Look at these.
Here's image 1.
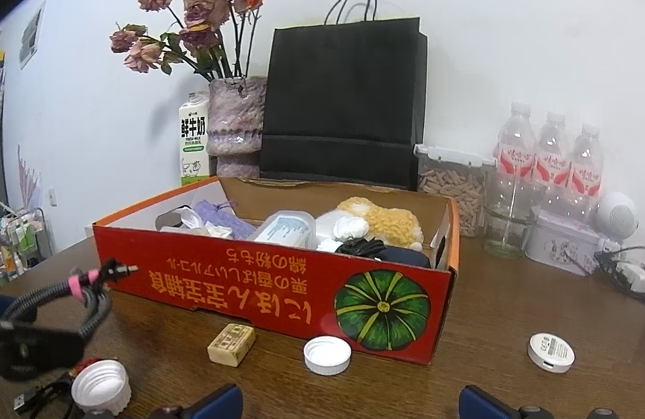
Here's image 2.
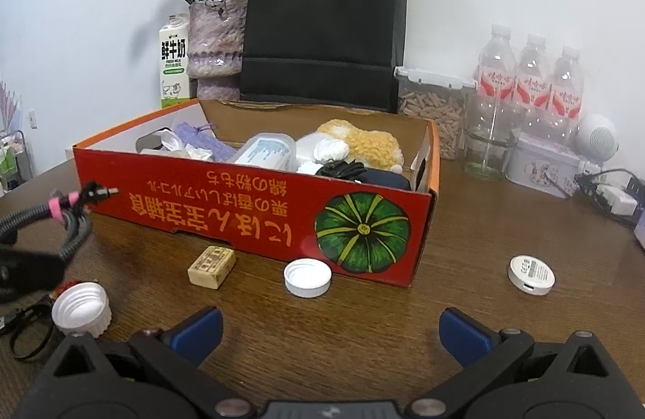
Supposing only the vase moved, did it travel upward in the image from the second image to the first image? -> No
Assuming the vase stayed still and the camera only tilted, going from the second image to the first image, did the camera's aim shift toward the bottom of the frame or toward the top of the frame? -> Toward the top of the frame
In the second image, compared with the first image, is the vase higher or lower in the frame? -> Higher
